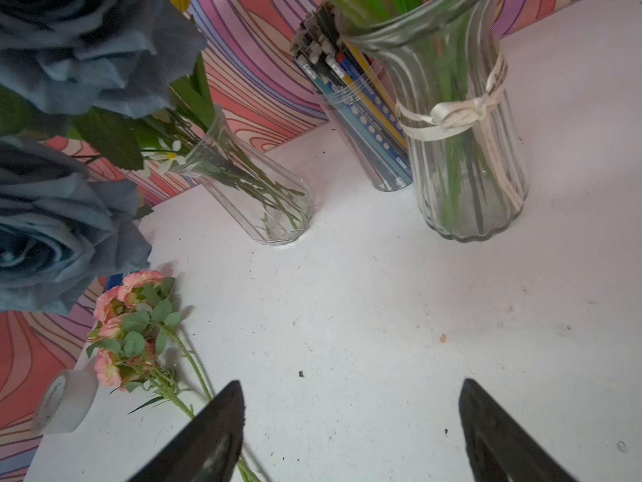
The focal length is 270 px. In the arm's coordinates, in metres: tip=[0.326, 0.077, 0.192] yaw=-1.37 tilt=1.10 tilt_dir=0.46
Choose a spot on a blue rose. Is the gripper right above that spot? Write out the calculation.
Blue rose: at (60, 235)
Going straight down, the gripper lands at: (450, 415)
Offset right in the picture ≈ -0.123 m
Offset up in the picture ≈ 0.061 m
Picture right, in the arm's axes = (cos(yaw), sin(yaw)) = (cos(-1.37), sin(-1.37)) = (0.199, -0.980)
Picture up, in the arm's axes = (-sin(yaw), cos(yaw)) = (0.980, 0.199)
Move = offset right × picture right + offset up × picture up = -0.123 × (0.199, -0.980) + 0.061 × (0.980, 0.199) = (0.035, 0.133) m
Target = tip + move = (0.326, 0.077) + (0.035, 0.133) = (0.361, 0.210) m
Distance to move = √(0.035² + 0.133²) = 0.138 m
Lined up (within 0.02 m)? 0.138 ≥ 0.02, so no
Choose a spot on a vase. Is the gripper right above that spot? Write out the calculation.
Vase: at (258, 191)
Going straight down, the gripper lands at: (450, 415)
Offset right in the picture ≈ -0.185 m
Offset up in the picture ≈ 0.234 m
Picture right, in the arm's axes = (cos(yaw), sin(yaw)) = (cos(-1.37), sin(-1.37)) = (0.199, -0.980)
Picture up, in the arm's axes = (-sin(yaw), cos(yaw)) = (0.980, 0.199)
Move = offset right × picture right + offset up × picture up = -0.185 × (0.199, -0.980) + 0.234 × (0.980, 0.199) = (0.193, 0.228) m
Target = tip + move = (0.326, 0.077) + (0.193, 0.228) = (0.519, 0.305) m
Distance to move = √(0.193² + 0.228²) = 0.299 m
Lined up (within 0.02 m)? 0.299 ≥ 0.02, so no
